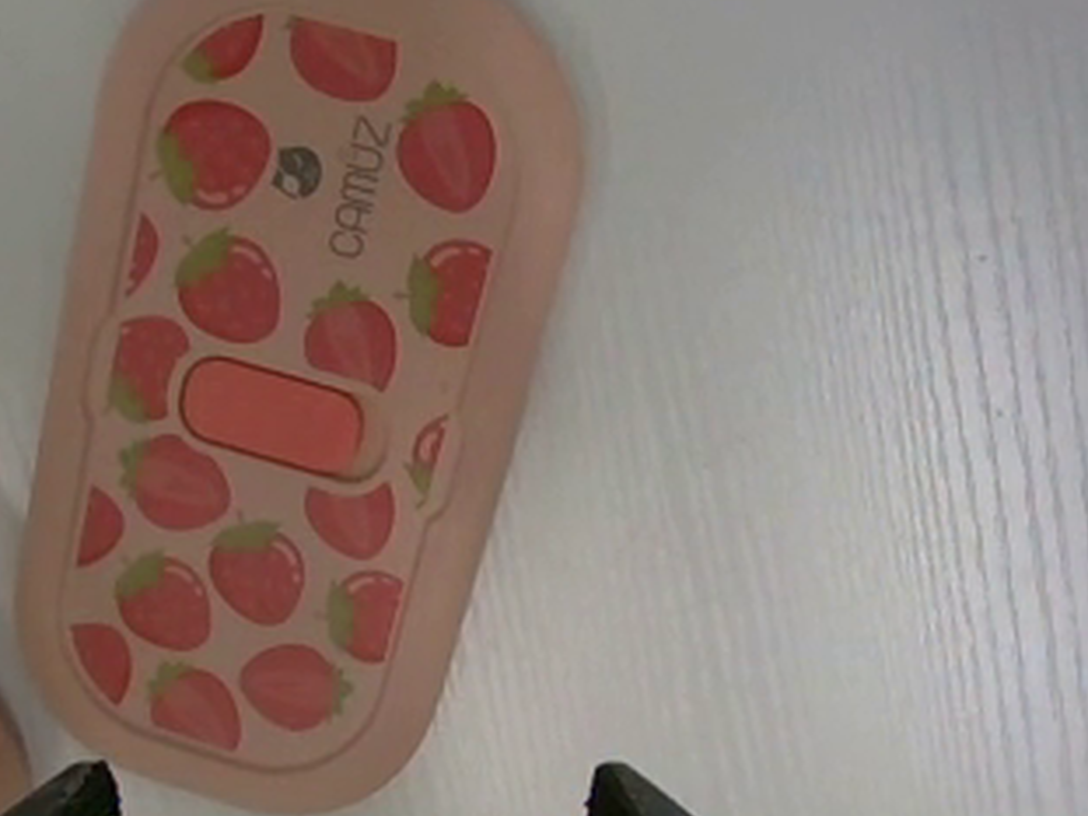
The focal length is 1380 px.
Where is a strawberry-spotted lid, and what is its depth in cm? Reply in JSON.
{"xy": [330, 176], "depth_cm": 28.1}
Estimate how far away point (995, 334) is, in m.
0.272
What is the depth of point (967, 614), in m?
0.290
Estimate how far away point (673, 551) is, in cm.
29.8
